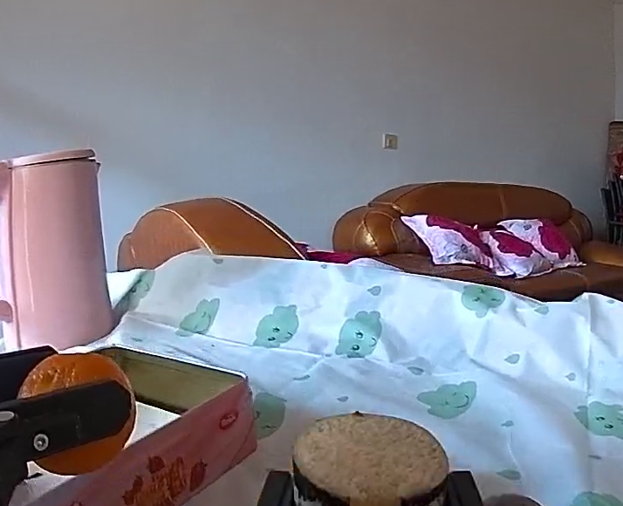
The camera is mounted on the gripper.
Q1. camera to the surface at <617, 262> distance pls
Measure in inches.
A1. 122.0 in.

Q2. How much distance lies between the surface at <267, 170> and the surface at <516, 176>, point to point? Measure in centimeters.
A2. 191.0 cm.

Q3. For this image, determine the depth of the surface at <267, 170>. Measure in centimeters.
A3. 282.5 cm.

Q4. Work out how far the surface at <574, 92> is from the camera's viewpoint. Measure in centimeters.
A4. 391.9 cm.

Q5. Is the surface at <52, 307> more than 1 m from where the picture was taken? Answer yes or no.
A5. No.

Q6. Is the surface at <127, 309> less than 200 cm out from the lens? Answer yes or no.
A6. Yes.

